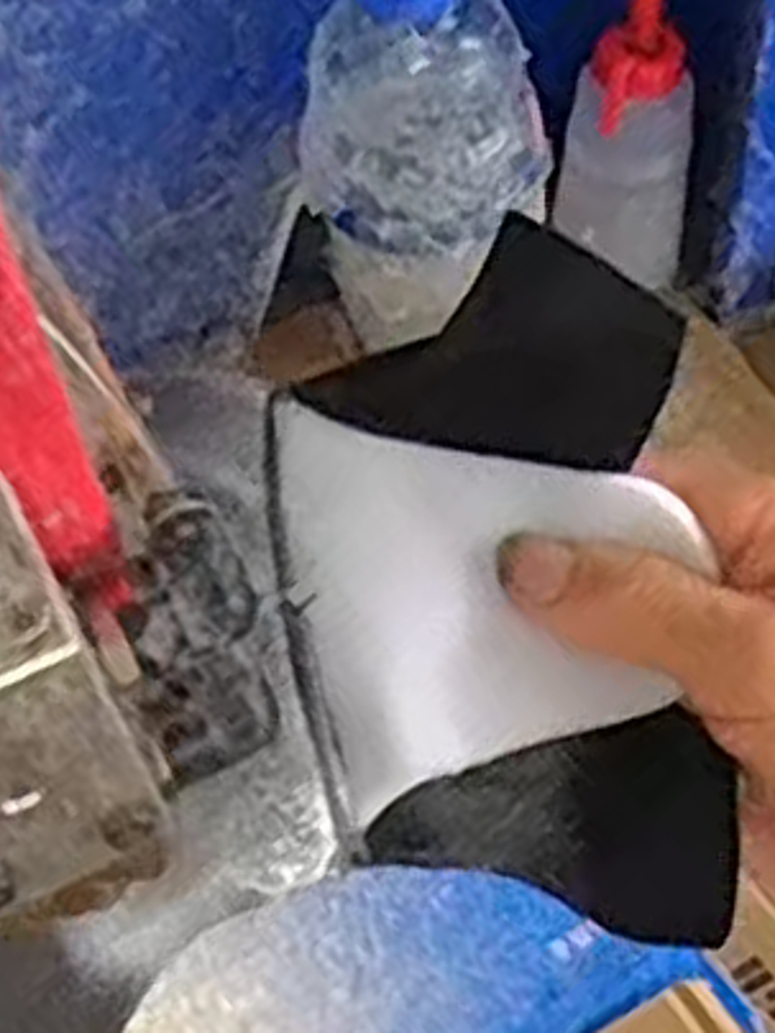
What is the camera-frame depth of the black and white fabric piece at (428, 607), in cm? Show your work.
Edges: (526, 215), (606, 928)
True size across the line of sight ≈ 14.7 cm
Size in the image = √((606 - 526)² + (928 - 215)²) = 717 px
Focal length ≈ 1640 px
Depth = focal length · true size / size in the image = 1640 · 14.7 / 717 = 33.6 cm
